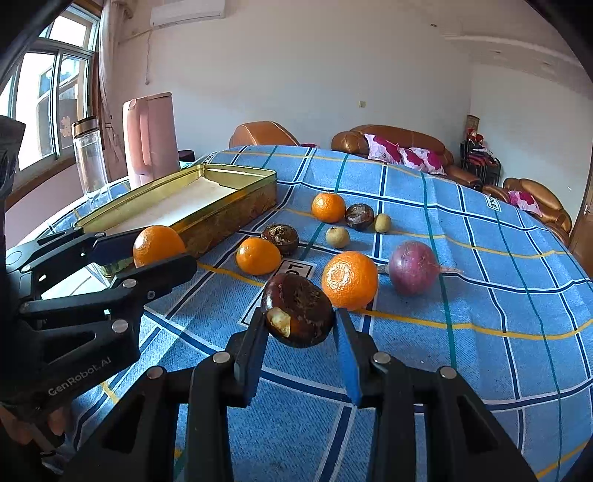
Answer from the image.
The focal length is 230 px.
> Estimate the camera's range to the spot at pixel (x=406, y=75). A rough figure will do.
about 2194mm
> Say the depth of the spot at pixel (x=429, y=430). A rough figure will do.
about 48mm
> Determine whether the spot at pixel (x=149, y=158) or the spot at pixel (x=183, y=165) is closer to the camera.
the spot at pixel (x=149, y=158)
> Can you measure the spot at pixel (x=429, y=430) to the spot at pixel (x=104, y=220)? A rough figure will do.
about 424mm
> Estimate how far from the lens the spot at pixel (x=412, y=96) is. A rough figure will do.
about 2404mm
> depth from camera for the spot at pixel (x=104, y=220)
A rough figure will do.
about 259mm
